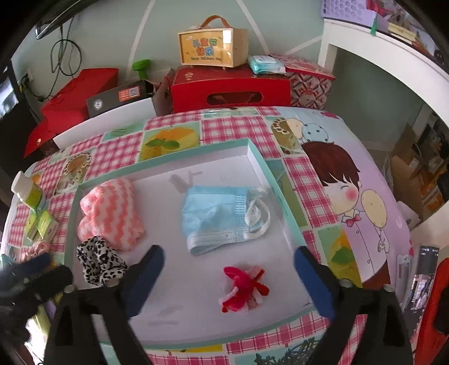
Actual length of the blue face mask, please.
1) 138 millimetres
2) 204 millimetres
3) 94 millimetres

3

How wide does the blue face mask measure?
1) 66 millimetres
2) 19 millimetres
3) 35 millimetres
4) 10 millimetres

1

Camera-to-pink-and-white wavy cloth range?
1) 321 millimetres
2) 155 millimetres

2

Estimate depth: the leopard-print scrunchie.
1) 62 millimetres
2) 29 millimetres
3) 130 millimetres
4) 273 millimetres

3

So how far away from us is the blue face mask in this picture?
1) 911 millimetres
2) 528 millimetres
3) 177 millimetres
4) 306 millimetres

3

